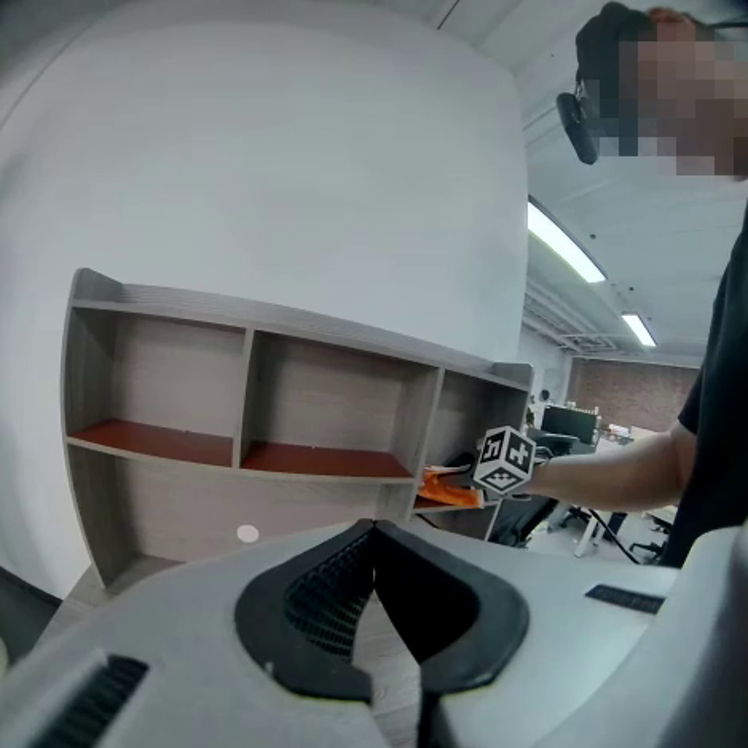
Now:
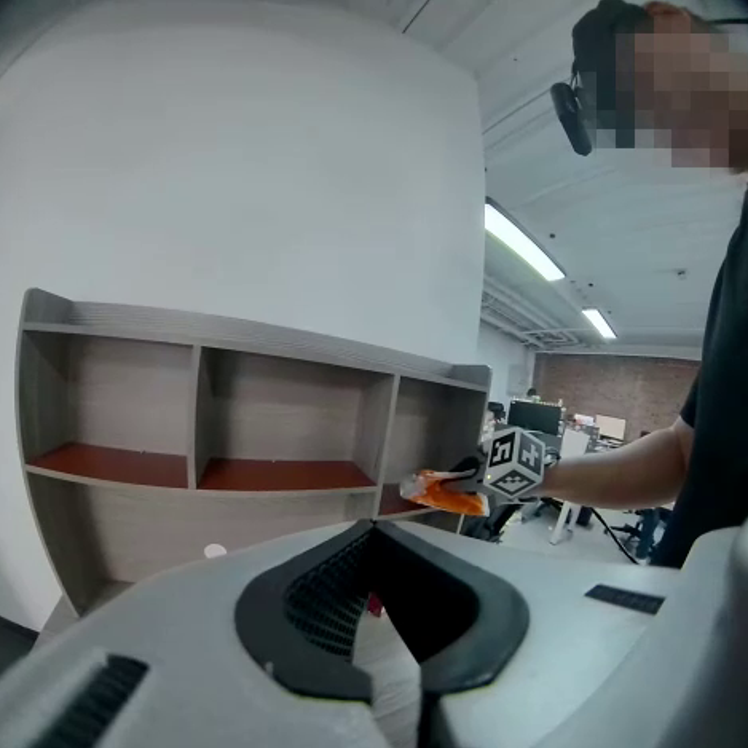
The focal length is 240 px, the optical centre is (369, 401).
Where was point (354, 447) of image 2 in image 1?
[394, 438]
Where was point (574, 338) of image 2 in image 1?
[613, 345]
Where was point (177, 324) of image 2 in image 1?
[228, 309]
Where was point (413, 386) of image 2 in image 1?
[456, 381]
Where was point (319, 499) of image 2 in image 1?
[354, 488]
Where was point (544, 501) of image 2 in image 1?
[567, 509]
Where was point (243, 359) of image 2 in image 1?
[290, 345]
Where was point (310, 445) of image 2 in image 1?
[350, 434]
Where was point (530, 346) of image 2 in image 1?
[567, 351]
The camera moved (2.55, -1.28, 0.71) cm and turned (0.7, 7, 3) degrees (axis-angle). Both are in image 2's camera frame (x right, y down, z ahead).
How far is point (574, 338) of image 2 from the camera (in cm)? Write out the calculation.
Same point in image 1: (613, 345)
Lens distortion: too large to triangulate
Estimated depth: about 368.6 cm
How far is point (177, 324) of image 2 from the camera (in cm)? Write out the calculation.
Same point in image 1: (228, 309)
Lens distortion: too large to triangulate
Estimated depth: about 34.5 cm
